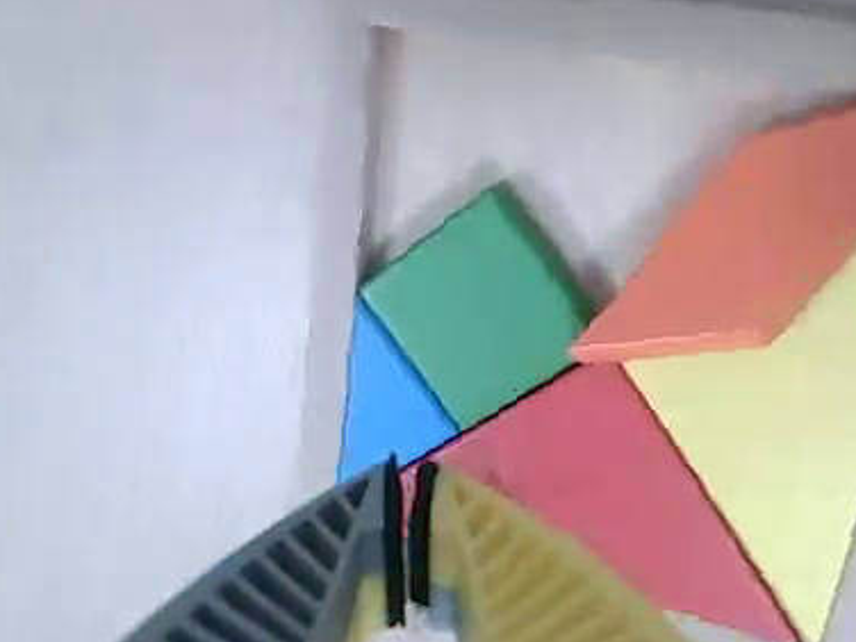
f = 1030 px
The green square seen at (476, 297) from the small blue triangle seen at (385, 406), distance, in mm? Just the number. 32
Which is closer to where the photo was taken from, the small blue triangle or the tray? tray
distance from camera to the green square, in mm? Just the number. 198
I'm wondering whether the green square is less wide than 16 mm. No.
